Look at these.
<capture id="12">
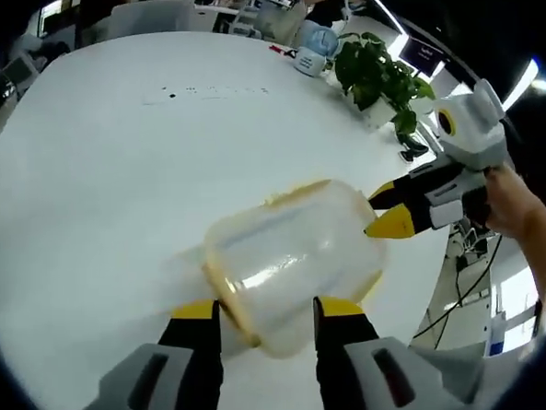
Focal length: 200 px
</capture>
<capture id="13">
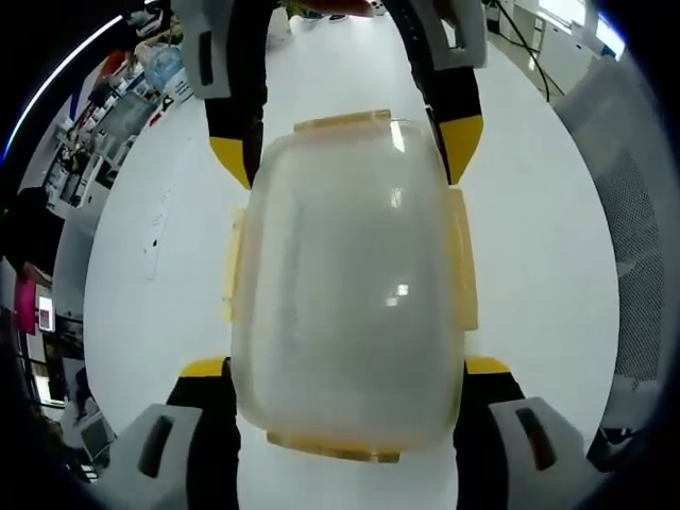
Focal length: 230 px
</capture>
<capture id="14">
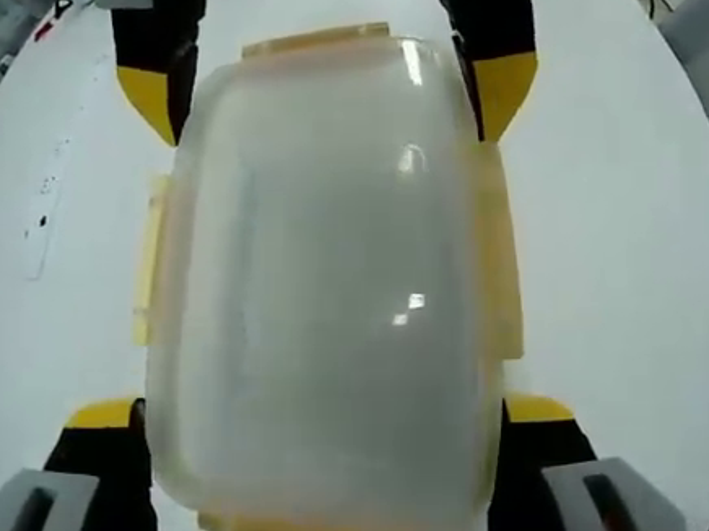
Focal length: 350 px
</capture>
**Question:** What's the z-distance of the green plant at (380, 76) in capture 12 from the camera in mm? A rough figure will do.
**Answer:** ~387 mm

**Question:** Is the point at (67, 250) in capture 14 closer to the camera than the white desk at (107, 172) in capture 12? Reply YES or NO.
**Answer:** NO

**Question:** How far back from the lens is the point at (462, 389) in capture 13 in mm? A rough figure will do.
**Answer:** ~70 mm

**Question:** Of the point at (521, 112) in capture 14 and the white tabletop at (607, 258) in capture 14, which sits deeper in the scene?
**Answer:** the point at (521, 112) in capture 14

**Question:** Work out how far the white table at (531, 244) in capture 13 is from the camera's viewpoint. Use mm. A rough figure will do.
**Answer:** ~138 mm

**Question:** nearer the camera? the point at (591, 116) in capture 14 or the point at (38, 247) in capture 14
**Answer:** the point at (591, 116) in capture 14

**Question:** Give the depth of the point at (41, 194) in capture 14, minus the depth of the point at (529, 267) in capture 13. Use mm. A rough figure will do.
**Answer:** 91 mm

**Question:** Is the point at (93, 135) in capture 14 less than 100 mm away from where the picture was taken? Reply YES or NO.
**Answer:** NO

